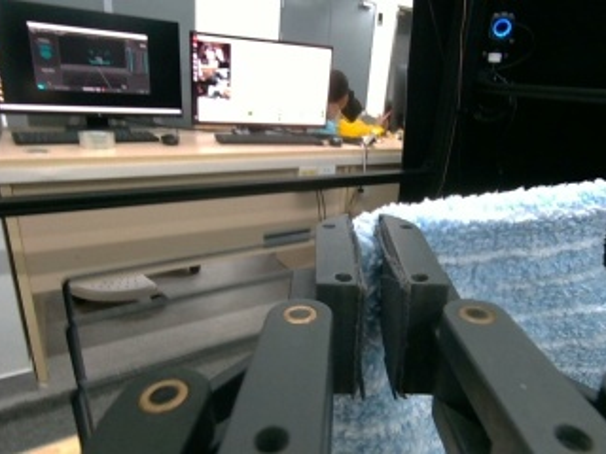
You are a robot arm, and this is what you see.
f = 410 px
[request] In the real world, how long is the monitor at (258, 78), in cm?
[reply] 59.0 centimetres
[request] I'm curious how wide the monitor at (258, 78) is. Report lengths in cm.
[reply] 35.2 centimetres
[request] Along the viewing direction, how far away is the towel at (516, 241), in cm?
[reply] 13.6 centimetres
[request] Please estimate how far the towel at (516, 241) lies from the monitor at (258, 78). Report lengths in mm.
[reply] 1739 millimetres
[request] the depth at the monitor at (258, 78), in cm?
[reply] 172.2 centimetres
